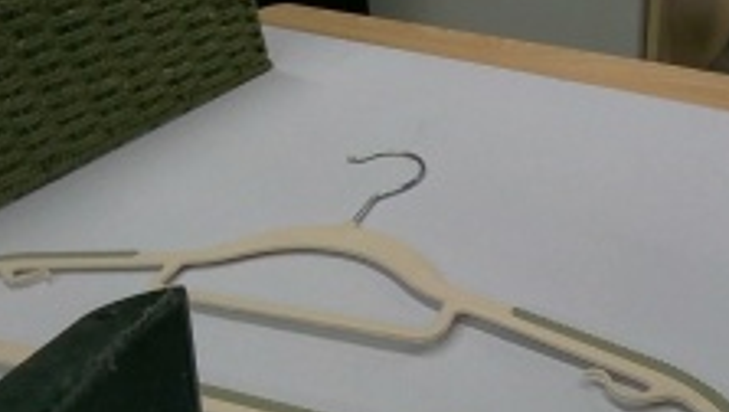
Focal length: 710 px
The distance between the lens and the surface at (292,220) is thirty-nine centimetres.
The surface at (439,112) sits forty-seven centimetres from the camera.
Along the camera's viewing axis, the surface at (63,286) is thirty-eight centimetres out.
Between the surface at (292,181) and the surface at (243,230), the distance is five centimetres.
